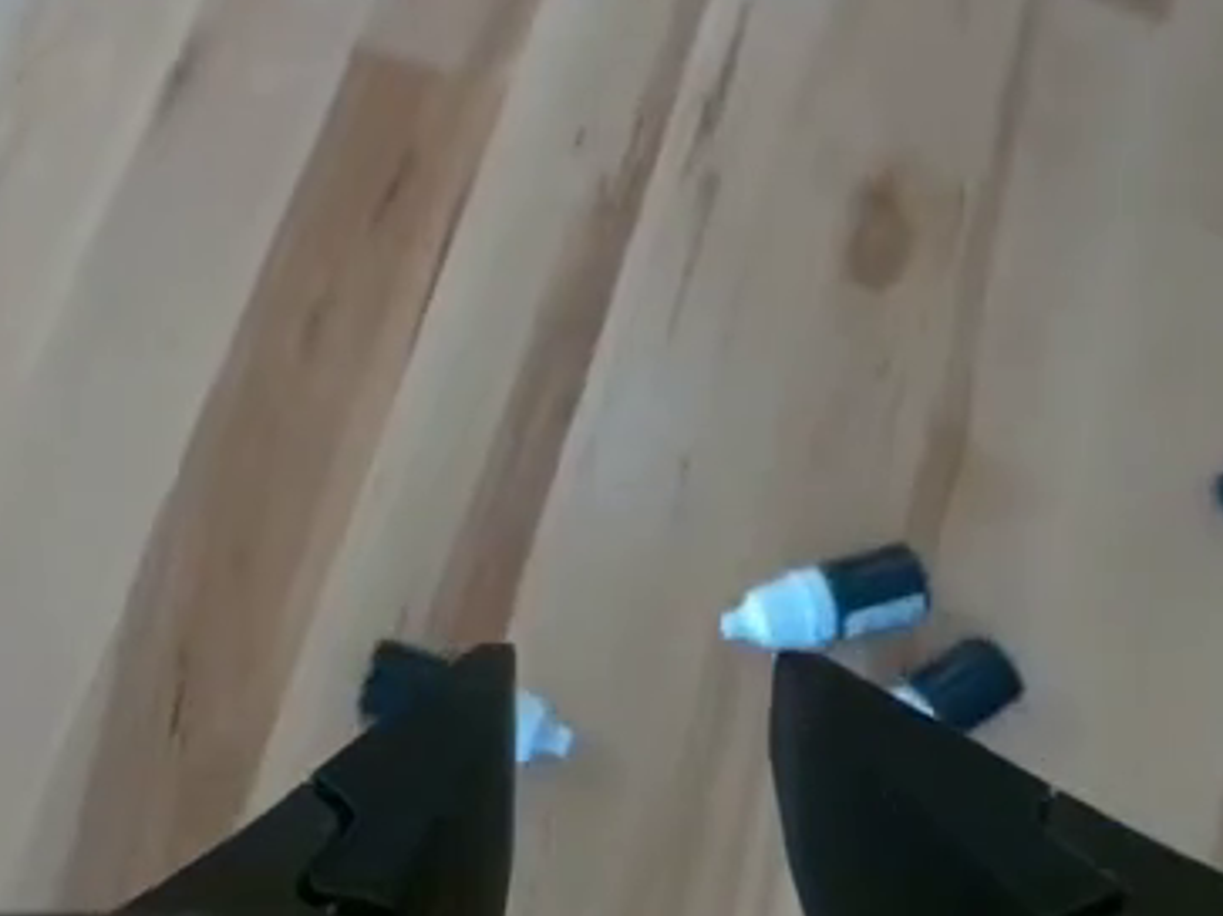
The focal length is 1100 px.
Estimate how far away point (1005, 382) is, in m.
0.293
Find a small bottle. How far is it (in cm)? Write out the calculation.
Position in the image: (860, 594)
Endpoints: (721, 630), (924, 579)
Size in the image = √((924 − 721)² + (630 − 579)²) = 209 px
Real size ≈ 5.0 cm
Depth = focal length × real size / size in the image = 1100 × 5.0 / 209 = 26.3 cm
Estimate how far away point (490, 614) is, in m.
0.266
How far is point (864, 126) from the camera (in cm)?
30.8
